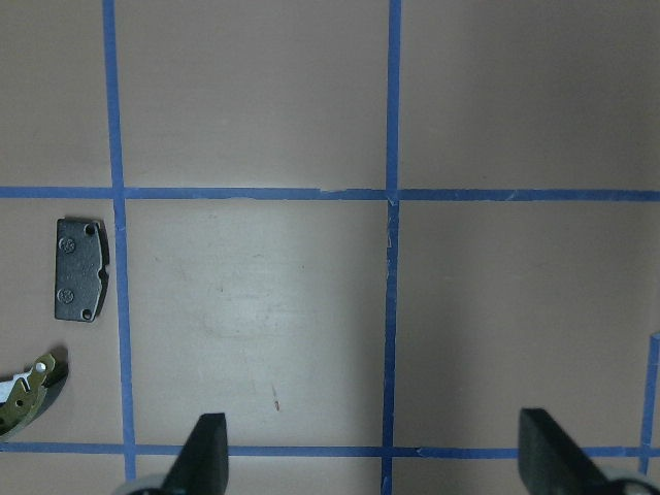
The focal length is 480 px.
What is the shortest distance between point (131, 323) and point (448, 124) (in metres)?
0.33

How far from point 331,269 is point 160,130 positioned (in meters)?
0.19

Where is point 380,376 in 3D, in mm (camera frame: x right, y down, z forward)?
(43, 117, 440)

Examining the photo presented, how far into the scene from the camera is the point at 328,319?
0.43 meters

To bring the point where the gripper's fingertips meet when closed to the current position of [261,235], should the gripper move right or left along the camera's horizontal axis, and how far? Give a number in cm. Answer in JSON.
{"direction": "left", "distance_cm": 7.6}

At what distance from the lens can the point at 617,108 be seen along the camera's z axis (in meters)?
0.41

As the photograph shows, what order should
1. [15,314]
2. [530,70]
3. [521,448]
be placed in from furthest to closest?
[15,314] > [530,70] > [521,448]

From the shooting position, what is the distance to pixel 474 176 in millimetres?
417

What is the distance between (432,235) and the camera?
1.389 feet

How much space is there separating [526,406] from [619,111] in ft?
0.91

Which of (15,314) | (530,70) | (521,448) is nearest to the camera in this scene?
(521,448)

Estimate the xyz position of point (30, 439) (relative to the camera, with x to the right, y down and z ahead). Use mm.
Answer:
(-286, 180, 450)

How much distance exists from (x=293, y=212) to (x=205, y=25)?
6.86 inches

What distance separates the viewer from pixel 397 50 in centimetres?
40.5

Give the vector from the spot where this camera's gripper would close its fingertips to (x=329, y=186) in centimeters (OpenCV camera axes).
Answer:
(-1.5, -11.3, 25.9)

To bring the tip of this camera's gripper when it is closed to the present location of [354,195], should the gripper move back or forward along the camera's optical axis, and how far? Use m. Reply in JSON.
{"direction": "forward", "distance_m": 0.259}

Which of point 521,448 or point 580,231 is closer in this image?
point 521,448

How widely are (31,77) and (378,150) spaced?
1.003 feet

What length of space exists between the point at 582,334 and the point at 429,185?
0.641 feet

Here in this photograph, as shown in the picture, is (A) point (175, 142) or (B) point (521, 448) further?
(A) point (175, 142)

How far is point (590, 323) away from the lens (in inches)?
17.02

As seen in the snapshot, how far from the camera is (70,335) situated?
1.435 feet

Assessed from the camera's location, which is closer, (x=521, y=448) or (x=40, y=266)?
(x=521, y=448)

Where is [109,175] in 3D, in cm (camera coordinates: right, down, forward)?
(-19.6, -6.5, 42.0)

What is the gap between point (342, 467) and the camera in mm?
451

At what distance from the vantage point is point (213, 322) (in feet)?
1.43

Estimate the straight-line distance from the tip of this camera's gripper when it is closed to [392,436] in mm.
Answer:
313
